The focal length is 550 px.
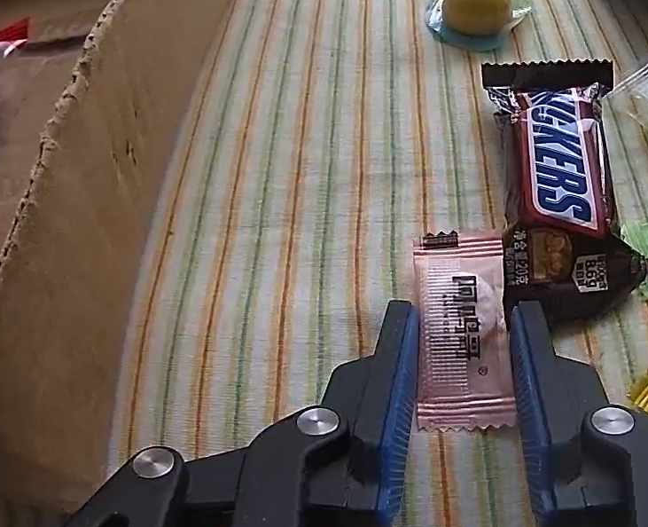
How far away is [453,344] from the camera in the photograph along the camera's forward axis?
0.120m

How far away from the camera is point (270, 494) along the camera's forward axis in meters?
0.072

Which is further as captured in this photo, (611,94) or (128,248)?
(611,94)

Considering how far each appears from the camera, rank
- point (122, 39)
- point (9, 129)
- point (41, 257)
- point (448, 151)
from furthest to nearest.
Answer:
point (9, 129), point (448, 151), point (122, 39), point (41, 257)

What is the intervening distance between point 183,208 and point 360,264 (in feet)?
0.181

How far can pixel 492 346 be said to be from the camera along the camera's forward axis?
0.388 feet

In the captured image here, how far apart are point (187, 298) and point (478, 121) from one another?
10.1cm

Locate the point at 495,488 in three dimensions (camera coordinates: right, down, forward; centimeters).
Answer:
(3.4, 4.9, 10.7)

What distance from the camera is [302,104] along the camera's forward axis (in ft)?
0.558

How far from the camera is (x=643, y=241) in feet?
0.426

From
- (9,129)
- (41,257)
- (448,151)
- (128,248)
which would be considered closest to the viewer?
(41,257)

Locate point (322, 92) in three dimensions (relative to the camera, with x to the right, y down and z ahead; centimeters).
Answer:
(-0.2, -5.5, 17.2)

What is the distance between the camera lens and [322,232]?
14.7 centimetres

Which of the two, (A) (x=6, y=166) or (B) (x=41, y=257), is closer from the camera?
(B) (x=41, y=257)

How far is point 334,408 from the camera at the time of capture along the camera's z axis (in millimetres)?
92

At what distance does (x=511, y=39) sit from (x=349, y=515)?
0.169 metres

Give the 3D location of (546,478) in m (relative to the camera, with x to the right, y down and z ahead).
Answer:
(0.031, 0.033, 0.072)

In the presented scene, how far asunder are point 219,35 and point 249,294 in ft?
0.364

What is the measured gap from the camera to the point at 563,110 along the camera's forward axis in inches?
5.28

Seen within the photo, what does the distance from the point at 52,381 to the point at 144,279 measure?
0.053m

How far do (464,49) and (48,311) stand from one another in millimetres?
156

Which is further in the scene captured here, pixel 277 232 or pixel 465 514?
pixel 277 232

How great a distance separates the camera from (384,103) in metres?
0.167
